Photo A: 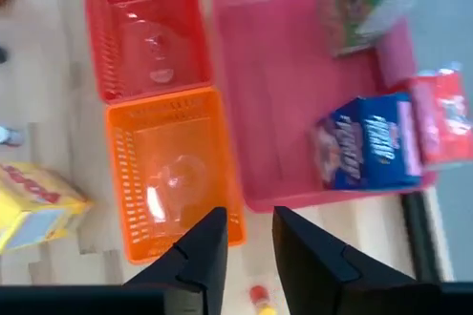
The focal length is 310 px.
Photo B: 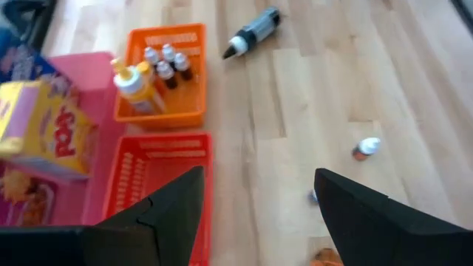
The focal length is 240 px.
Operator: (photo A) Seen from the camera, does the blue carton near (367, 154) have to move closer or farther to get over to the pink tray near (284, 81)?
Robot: Farther
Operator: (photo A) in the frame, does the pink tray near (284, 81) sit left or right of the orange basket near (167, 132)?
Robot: Right
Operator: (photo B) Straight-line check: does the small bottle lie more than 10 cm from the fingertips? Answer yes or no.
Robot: Yes
